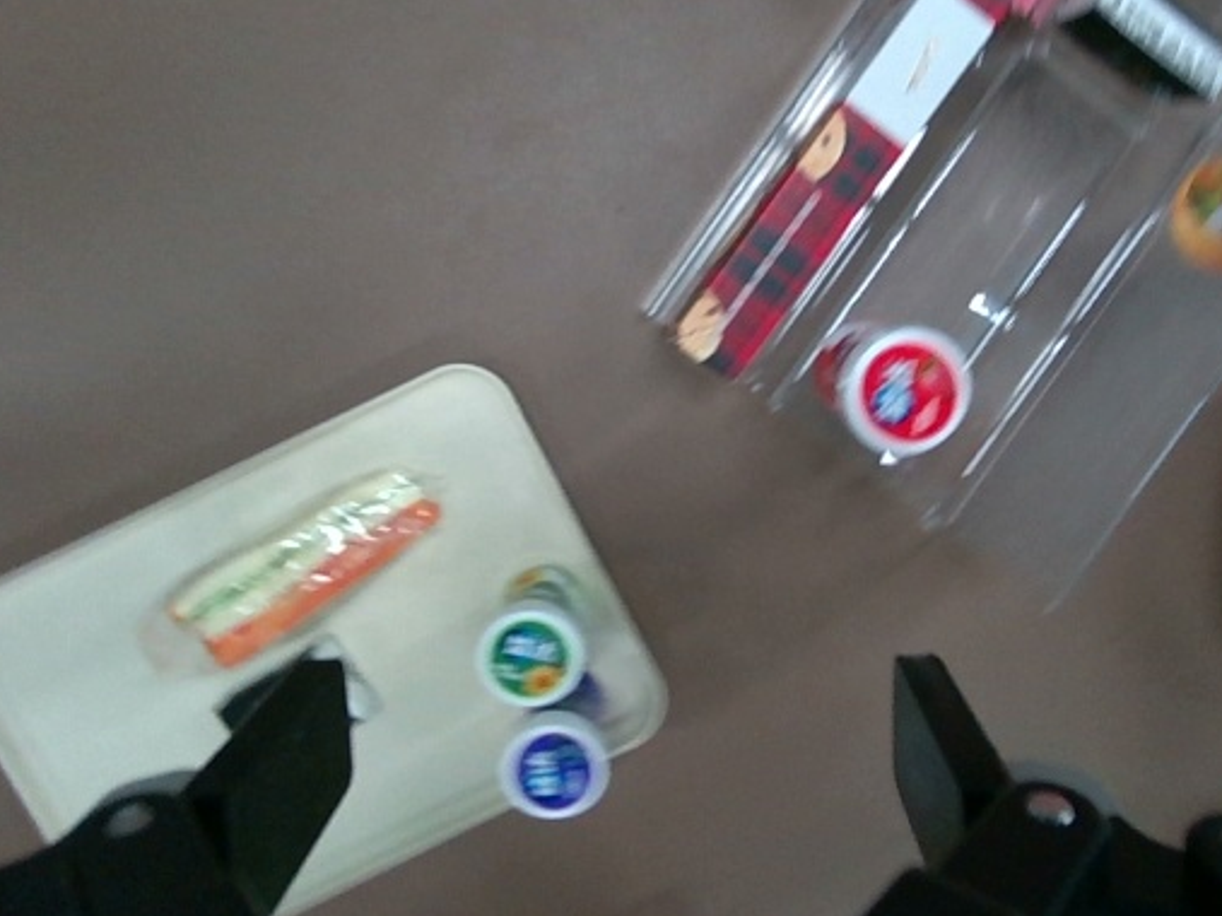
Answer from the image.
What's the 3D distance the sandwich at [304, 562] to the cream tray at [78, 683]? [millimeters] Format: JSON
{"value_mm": 201}

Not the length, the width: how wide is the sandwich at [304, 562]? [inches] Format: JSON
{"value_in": 1.9}

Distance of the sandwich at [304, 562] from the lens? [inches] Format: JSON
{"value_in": 19.8}

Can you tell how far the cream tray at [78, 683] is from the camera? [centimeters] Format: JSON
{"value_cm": 56.7}

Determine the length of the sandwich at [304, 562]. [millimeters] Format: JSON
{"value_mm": 144}

